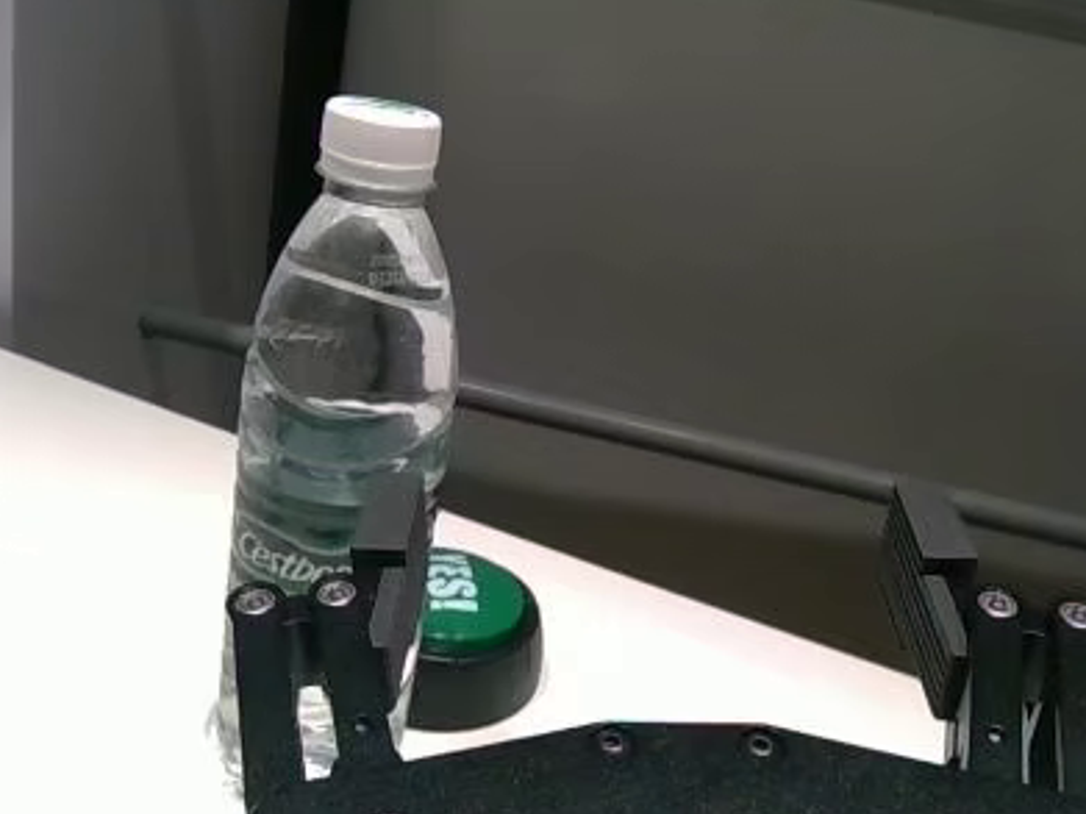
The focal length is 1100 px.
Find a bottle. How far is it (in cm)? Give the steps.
Location: (345, 401)
Opposite edges: (255, 339), (454, 357)
Size in the image = sqrt((454 - 255)^2 + (357 - 339)^2) = 200 px
Real size: about 5.3 cm
Depth = focal length * real size / size in the image = 1100 * 5.3 / 200 = 29.1 cm
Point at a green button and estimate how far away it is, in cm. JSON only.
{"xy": [476, 604], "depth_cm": 41.2}
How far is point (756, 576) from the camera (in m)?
1.031
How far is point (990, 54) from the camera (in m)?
0.832
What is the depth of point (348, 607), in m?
0.150
